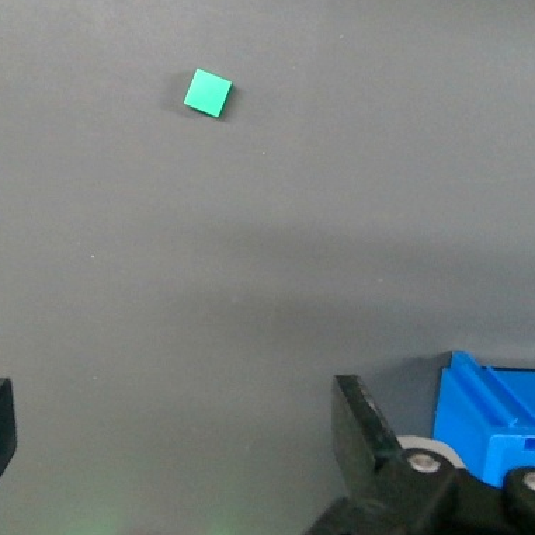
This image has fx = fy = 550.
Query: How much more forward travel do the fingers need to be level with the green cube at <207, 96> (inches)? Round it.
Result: 15 in
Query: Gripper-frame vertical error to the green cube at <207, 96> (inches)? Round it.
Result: up: 5 in
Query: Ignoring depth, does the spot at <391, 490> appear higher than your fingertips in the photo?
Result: no
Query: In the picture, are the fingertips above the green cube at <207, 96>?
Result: no
